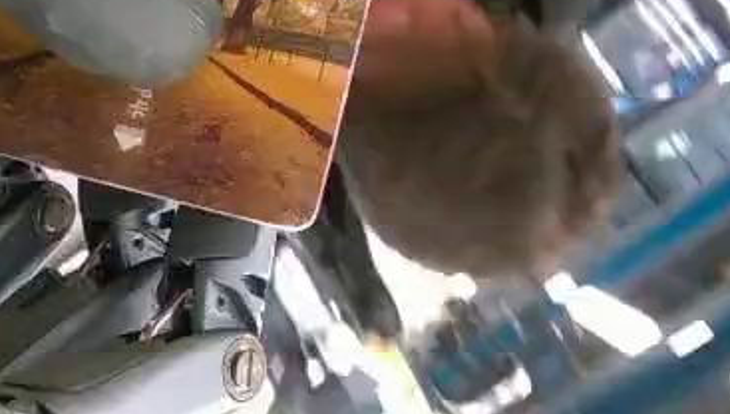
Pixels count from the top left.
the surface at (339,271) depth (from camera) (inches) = 85.1
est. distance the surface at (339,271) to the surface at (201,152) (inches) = 80.7
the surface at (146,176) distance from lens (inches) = 4.7
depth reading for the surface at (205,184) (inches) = 4.8
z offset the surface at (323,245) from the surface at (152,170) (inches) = 80.7
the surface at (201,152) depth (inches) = 4.8
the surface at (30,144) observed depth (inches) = 4.6
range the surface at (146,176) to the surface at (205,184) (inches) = 0.3
